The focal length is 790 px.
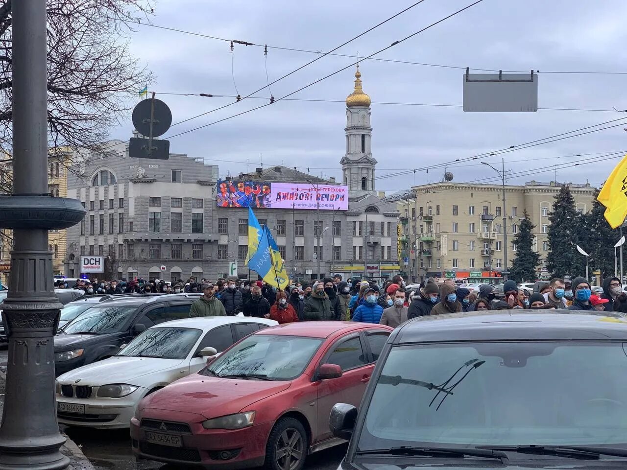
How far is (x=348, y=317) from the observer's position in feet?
58.0

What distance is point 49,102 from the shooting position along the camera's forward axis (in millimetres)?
14422

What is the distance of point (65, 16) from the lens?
13938 millimetres

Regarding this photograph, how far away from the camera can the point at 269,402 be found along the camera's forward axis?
7.68 meters

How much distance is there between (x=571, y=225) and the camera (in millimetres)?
69562

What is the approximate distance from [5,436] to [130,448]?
3.66 m

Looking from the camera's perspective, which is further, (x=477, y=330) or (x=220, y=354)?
(x=220, y=354)

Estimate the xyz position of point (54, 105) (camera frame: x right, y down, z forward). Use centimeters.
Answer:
(-481, -242, 1470)

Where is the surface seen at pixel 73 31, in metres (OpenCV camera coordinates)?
(-4.28, -3.63, 14.11)

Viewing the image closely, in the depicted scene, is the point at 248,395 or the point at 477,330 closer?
the point at 477,330

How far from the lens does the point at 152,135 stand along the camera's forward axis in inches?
521

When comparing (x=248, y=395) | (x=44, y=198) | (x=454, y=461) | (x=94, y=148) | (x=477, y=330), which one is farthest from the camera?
(x=94, y=148)

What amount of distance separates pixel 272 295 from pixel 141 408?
13.4m

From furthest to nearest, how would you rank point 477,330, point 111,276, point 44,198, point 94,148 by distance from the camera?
point 111,276 > point 94,148 > point 44,198 > point 477,330

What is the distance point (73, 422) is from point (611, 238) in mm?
67872

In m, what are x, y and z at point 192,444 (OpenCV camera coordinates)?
(-1.14, 1.97, 7.45)

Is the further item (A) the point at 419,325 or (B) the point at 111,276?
(B) the point at 111,276

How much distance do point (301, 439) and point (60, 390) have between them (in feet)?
12.0

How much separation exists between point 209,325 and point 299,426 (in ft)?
11.0

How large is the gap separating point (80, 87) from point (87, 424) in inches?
272

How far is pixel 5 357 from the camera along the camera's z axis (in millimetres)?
20203

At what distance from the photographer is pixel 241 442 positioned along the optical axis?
7422mm

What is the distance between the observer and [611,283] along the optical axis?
1292cm
